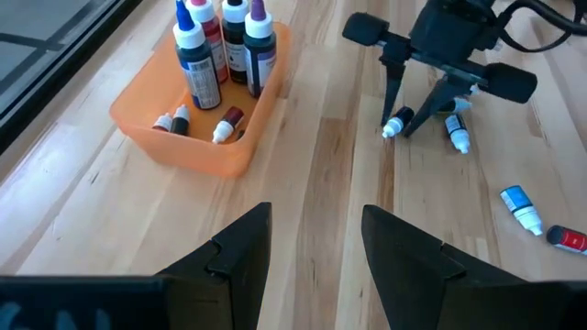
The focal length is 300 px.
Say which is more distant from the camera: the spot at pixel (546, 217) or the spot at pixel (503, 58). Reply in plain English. Of the spot at pixel (546, 217) and the spot at pixel (503, 58), the one sitting further away is the spot at pixel (503, 58).
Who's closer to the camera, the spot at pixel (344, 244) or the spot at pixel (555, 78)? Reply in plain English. Of the spot at pixel (344, 244) and the spot at pixel (555, 78), the lower depth value goes to the spot at pixel (344, 244).
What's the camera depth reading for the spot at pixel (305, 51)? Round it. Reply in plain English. From where the picture was taken, the spot at pixel (305, 51) is about 17 inches away.
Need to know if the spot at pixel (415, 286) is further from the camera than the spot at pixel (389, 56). no
